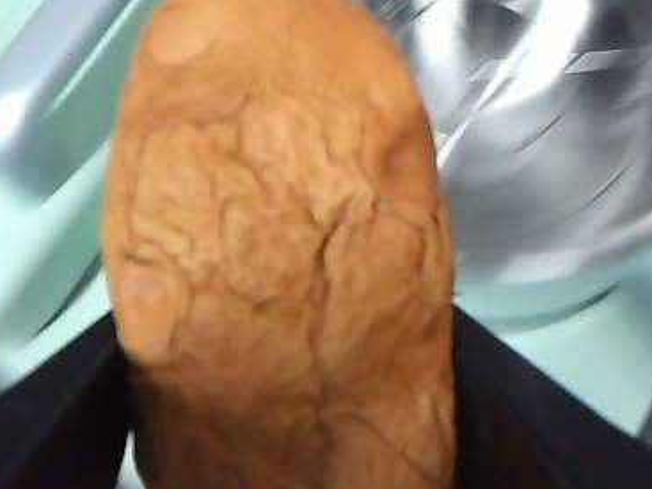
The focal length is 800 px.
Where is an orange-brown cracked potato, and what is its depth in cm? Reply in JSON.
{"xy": [276, 228], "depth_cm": 10.5}
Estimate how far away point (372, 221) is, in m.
0.107
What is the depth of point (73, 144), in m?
0.277
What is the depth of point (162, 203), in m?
0.109
